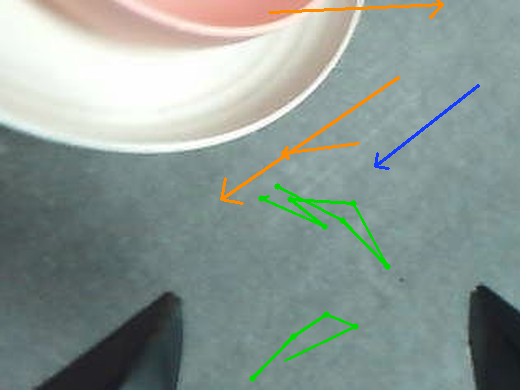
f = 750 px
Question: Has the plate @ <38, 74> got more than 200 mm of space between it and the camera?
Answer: Yes.

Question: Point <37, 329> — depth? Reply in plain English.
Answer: Estimated at 312 mm.

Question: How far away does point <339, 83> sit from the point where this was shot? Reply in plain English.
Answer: 393 mm, roughly.

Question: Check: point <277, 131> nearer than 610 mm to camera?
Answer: Yes.

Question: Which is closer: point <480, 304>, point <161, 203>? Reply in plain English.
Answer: Point <480, 304>, it seems.

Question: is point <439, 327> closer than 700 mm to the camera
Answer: Yes.

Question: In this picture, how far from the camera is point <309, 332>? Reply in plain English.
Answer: The camera is 347 mm from point <309, 332>.

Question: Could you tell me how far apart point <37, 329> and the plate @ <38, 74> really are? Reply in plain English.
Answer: Estimated: 101 mm.

